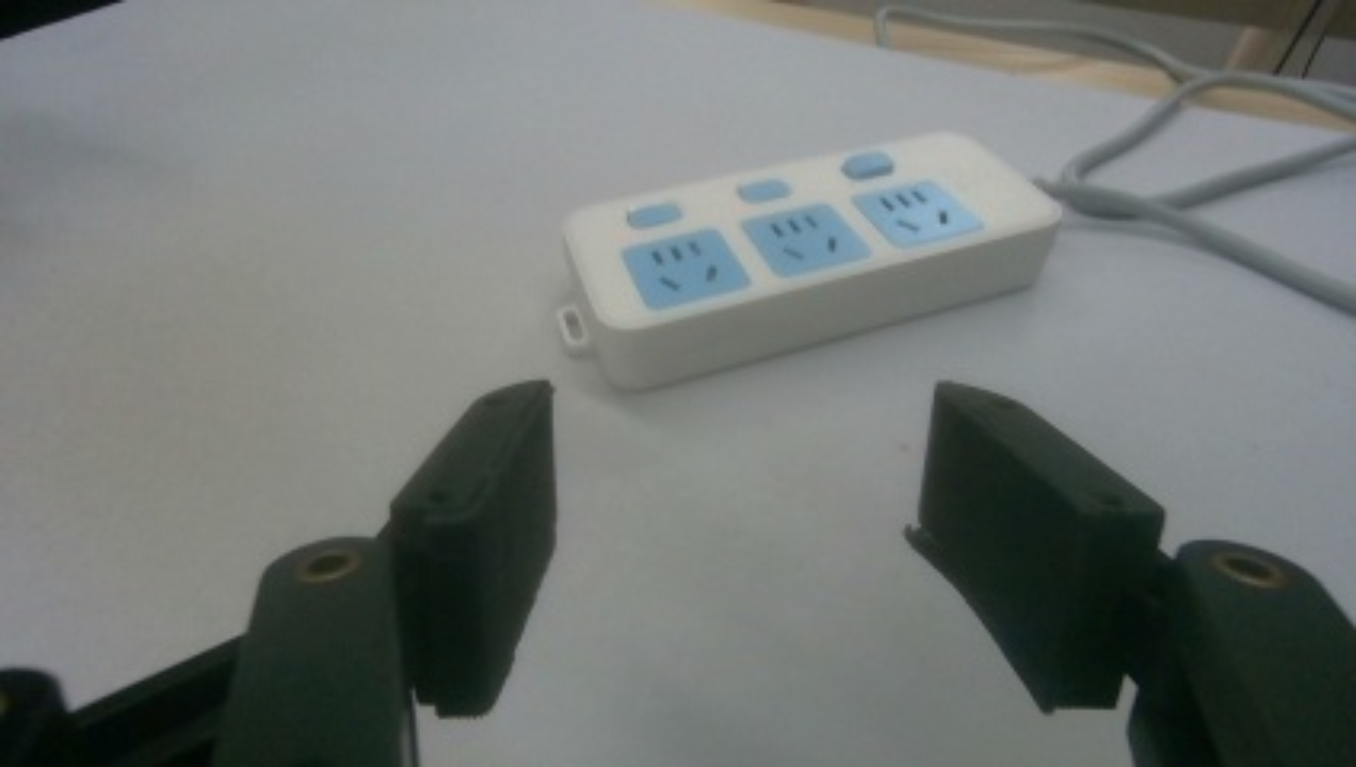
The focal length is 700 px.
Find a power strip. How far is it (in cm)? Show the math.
Location: (810, 254)
Endpoints: (559, 310), (1049, 201)
Span in the image = √((1049 - 559)² + (310 - 201)²) = 502 px
Real span ≈ 17.6 cm
Depth = focal length × real span / span in the image = 700 × 17.6 / 502 = 24.5 cm
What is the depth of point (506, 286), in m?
0.267
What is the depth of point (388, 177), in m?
0.325
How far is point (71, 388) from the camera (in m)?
0.238
